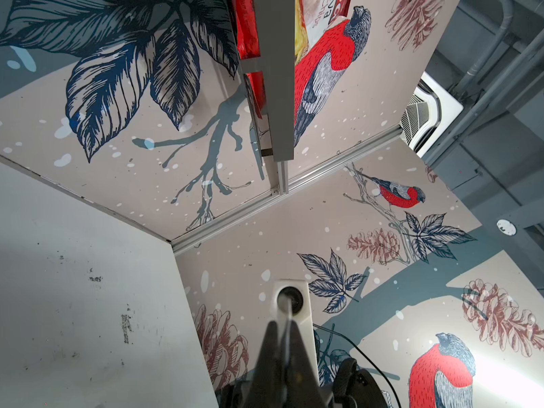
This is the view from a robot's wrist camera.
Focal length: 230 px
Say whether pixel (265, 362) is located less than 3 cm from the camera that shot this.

No

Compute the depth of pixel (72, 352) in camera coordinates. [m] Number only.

0.299

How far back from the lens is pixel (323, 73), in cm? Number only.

52.1

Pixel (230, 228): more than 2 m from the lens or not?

No

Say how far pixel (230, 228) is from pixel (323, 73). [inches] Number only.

21.7

